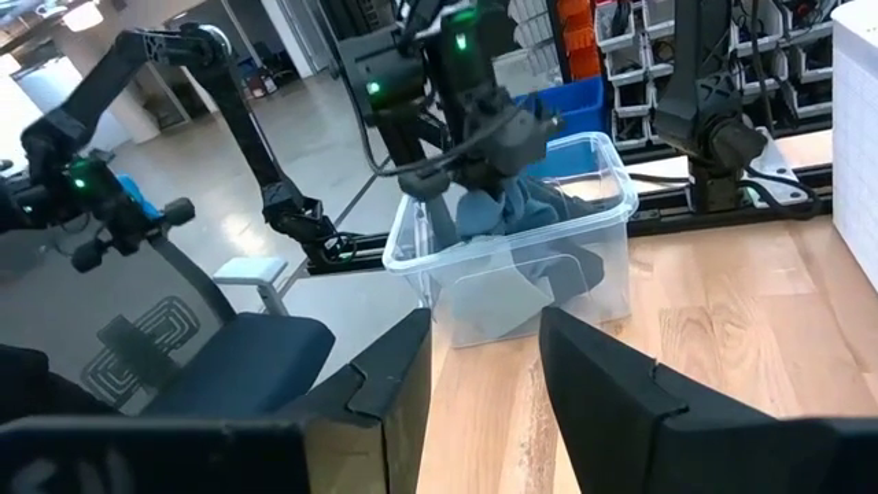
What lateral offset do the fingertips have to make up to be aligned with the cloth at column 511, row 213? -> right by 0.056 meters
Approach-axis distance from fingertips to the cloth at column 511, row 213, please. -> 0.321 meters
